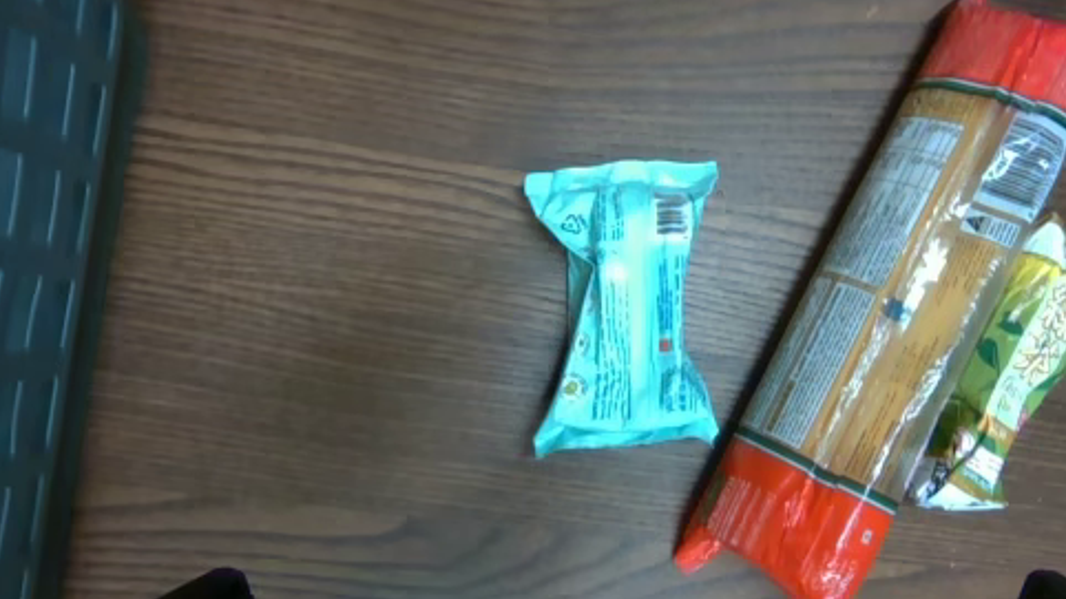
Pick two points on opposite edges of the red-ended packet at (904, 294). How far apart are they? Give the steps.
True size ~ 26.7 cm
Endpoints: (774, 580), (1032, 15)
Apparent size = sqrt((1032 - 774)**2 + (580 - 15)**2) = 621 px
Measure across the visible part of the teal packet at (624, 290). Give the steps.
True size ~ 12.4 cm
Endpoints: (620, 162), (630, 445)
Apparent size = sqrt((630 - 620)**2 + (445 - 162)**2) = 283 px
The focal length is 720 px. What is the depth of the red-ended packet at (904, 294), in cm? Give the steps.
Depth = focal length * true size / apparent size = 720 * 26.7 / 621 = 31.0 cm
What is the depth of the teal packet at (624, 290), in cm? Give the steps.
Depth = focal length * true size / apparent size = 720 * 12.4 / 283 = 31.5 cm
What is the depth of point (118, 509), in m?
0.311
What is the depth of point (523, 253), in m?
0.330
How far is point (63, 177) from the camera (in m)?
0.260
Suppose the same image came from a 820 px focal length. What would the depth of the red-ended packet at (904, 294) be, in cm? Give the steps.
Depth = focal length * true size / apparent size = 820 * 26.7 / 621 = 35.3 cm
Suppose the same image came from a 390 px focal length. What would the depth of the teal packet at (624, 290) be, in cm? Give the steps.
Depth = focal length * true size / apparent size = 390 * 12.4 / 283 = 17.1 cm
